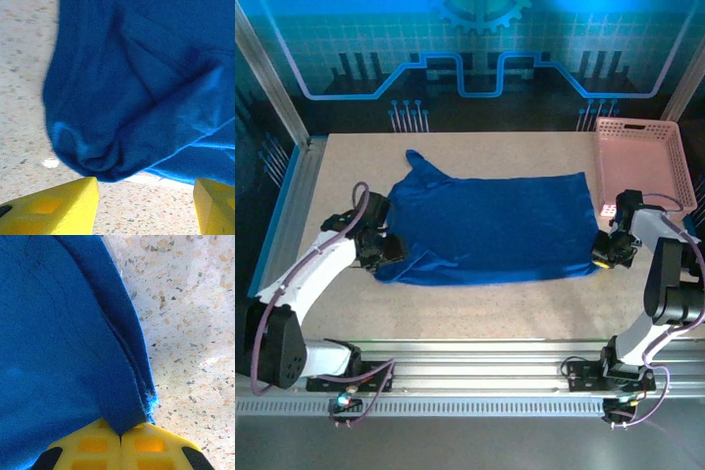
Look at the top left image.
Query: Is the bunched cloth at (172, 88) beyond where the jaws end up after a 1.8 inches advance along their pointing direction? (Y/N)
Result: Y
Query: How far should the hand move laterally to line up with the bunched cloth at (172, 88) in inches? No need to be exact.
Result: Right 1 inch
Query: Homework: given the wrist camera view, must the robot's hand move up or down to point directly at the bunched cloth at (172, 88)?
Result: Up
